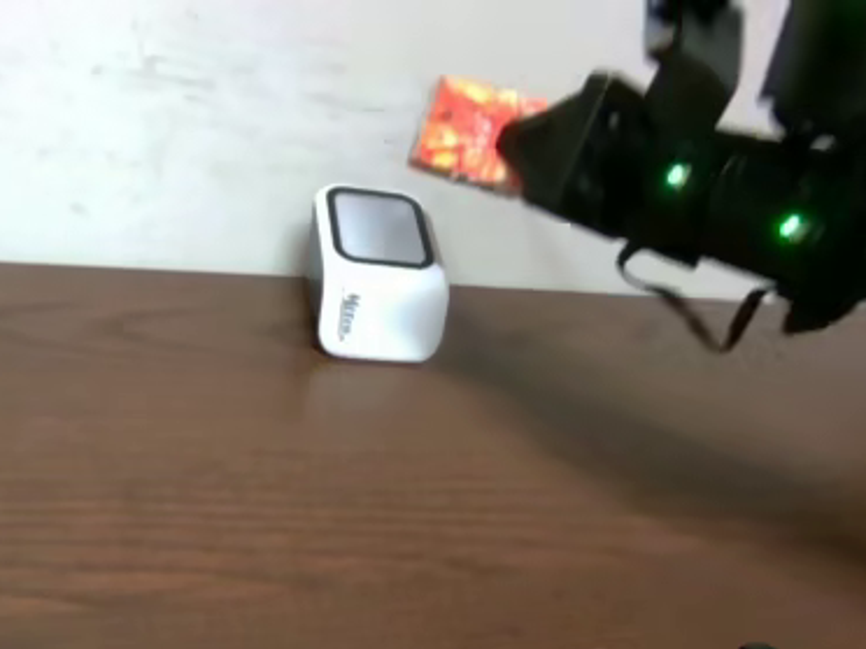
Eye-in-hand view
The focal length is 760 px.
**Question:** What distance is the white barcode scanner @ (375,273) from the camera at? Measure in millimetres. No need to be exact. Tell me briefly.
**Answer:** 499 mm or so.

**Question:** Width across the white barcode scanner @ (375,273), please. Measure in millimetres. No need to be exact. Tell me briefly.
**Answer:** Maybe 91 mm.

